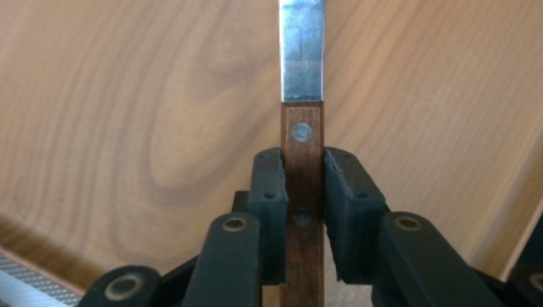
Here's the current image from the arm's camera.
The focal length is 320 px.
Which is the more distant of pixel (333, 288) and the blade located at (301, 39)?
pixel (333, 288)

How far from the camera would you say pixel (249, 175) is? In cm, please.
about 13.6 cm

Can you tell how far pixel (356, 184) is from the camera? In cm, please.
about 7.9 cm

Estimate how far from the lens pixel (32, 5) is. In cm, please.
about 13.4 cm

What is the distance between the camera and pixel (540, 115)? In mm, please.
about 140 mm

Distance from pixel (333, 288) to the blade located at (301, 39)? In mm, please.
about 104 mm

